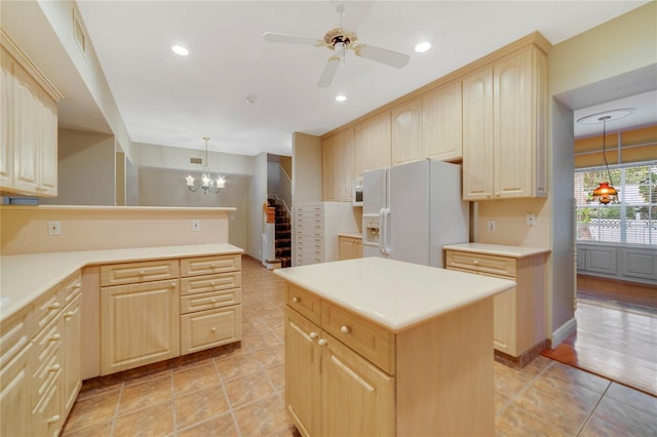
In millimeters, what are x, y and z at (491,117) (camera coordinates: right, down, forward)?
(1662, -1033, 2758)

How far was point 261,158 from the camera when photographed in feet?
22.8

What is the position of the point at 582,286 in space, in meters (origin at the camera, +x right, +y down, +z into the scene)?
(4.38, 1.18, 4.65)

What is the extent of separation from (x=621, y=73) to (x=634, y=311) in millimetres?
3087

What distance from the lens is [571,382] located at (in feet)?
6.77

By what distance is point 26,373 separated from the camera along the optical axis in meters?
1.11

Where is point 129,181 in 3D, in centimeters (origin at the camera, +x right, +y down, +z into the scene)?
(-416, -78, 565)

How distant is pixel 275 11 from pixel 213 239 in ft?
7.07

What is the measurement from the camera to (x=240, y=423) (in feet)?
5.48

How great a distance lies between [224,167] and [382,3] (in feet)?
18.9

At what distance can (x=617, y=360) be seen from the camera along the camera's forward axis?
232cm

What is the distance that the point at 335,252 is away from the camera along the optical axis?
456 cm

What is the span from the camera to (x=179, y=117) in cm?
451

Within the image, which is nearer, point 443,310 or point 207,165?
point 443,310

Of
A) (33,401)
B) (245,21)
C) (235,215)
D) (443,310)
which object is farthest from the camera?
(235,215)

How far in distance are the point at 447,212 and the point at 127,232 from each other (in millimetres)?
3168

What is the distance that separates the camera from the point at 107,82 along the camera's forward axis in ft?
10.8

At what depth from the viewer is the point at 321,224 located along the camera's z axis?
4.50 meters

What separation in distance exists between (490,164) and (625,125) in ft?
13.7

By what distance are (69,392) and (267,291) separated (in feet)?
9.53

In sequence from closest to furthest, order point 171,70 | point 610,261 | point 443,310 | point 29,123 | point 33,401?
point 443,310 < point 33,401 < point 29,123 < point 171,70 < point 610,261

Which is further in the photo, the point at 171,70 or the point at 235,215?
the point at 235,215

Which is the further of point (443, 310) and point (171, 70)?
point (171, 70)
